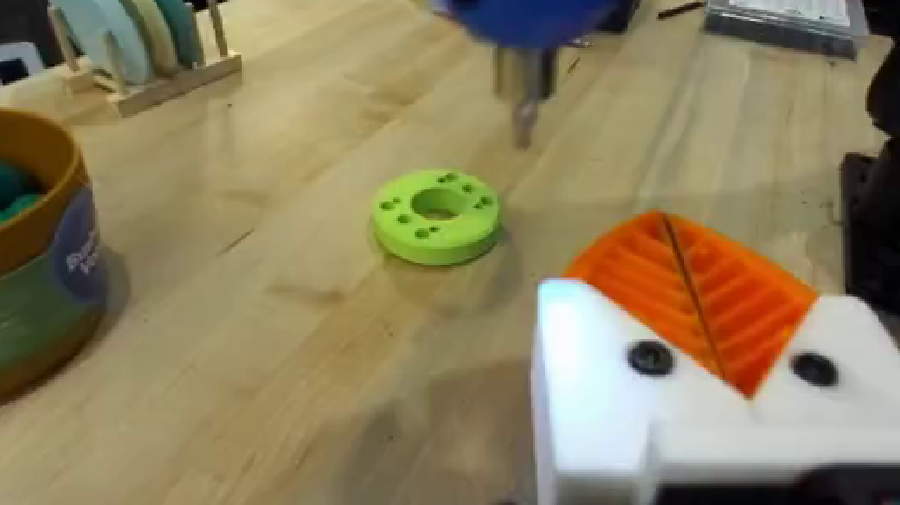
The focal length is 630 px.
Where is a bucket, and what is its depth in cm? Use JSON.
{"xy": [14, 281], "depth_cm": 27.9}
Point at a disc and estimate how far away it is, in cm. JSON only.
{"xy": [435, 215], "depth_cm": 44.8}
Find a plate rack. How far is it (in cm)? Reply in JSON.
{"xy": [134, 101], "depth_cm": 53.1}
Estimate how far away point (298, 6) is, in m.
0.763
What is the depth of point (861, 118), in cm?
64.8
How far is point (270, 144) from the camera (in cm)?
51.3
